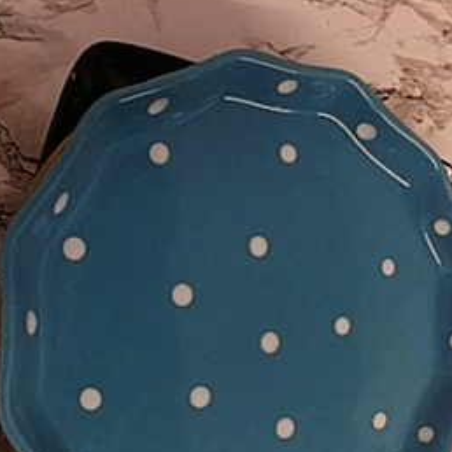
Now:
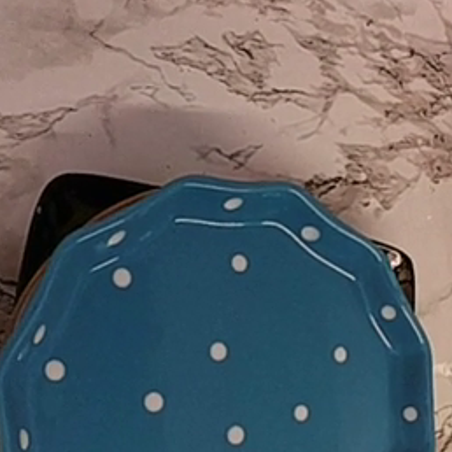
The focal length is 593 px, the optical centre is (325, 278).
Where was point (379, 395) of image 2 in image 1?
[426, 317]
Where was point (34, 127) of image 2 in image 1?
[74, 0]
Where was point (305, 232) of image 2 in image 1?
[361, 129]
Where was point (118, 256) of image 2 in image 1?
[156, 129]
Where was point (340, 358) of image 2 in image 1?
[388, 271]
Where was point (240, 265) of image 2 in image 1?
[289, 156]
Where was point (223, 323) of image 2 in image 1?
[265, 216]
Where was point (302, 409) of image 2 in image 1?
[343, 321]
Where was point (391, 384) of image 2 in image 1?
[439, 307]
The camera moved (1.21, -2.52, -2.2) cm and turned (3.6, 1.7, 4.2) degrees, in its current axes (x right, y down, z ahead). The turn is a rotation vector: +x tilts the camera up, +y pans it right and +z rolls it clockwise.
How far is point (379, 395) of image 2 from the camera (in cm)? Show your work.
Match in image 1: (426, 317)
Lens distortion: small
With the camera's turn undone = (426, 317) rotated by (-3.6, -1.7, -4.2) degrees = (412, 347)
Shift in y = 347 - 395 = -48 px
Pixels from centre = 347 - 278 = 69 px
Depth = (focal length × move down - pixels from centre × move ahead) / shift = (593 × (-2.52) - 69 × (-2.2)) / (-48) = (-1494.36 - (-151.8)) / (-48) = -1342.56 / (-48) = 28.0 cm
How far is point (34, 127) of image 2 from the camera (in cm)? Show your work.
Match in image 1: (74, 0)
Lens distortion: too large to triangulate
Depth ≈ 23.3 cm
